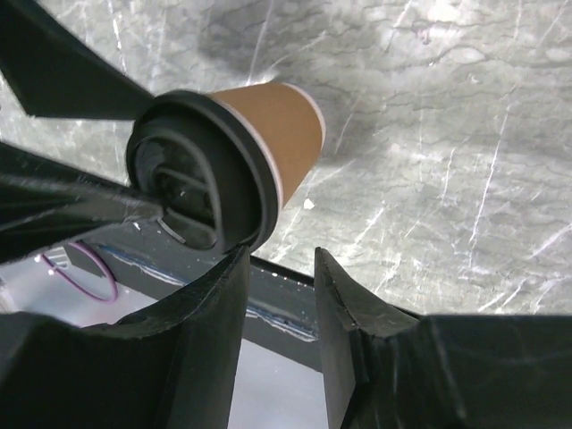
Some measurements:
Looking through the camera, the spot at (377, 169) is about 23.4 cm away.
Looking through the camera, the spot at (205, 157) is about 14.5 cm away.
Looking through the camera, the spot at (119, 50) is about 28.3 cm away.
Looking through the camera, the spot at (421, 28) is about 18.4 cm away.
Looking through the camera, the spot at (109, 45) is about 28.5 cm away.
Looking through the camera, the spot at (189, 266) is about 38.8 cm away.
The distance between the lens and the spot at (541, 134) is 18.3 cm.
